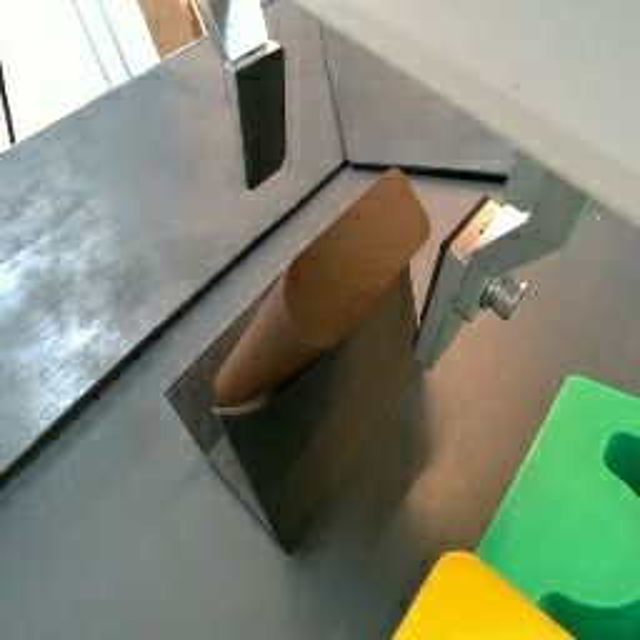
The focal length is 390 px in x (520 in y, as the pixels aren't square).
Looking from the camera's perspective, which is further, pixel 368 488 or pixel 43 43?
pixel 43 43

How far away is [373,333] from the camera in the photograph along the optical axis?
20.3 cm

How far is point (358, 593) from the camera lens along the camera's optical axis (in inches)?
6.61

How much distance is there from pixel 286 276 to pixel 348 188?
0.338m

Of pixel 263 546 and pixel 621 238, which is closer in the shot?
pixel 263 546

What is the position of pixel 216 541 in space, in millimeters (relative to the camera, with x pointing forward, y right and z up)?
(208, -51, -87)

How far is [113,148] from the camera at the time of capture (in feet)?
1.293

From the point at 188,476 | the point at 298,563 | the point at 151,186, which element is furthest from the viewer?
the point at 151,186

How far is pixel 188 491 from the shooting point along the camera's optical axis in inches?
9.28

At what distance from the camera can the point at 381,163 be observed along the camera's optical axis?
430mm

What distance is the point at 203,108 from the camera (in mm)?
436

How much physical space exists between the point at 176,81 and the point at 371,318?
36.0cm

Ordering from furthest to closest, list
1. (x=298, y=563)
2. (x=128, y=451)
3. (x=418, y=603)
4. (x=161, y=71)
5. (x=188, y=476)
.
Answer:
(x=161, y=71)
(x=128, y=451)
(x=188, y=476)
(x=298, y=563)
(x=418, y=603)

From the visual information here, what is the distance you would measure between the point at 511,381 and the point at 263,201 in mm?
297

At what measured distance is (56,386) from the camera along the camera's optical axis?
1.053 ft

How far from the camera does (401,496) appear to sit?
0.190m

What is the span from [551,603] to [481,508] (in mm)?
70

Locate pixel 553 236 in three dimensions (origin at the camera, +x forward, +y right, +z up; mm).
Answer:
(89, 55, 15)

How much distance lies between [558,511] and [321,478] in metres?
0.108

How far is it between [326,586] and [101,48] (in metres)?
0.513

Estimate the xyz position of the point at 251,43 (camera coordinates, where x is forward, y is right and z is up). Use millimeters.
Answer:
(149, -24, 80)

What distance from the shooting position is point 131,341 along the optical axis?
347mm

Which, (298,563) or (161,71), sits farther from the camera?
(161,71)
